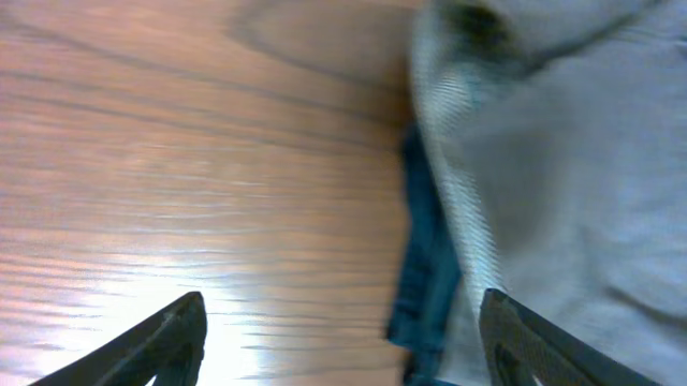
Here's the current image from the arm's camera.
The navy garment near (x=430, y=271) - right of the hand or not? Write 1 for yes and 0 for no.

1

Camera-to-navy garment range? No need to be exact. Use a full sentence.

Seen from the camera, the navy garment lies at a depth of 204 mm.

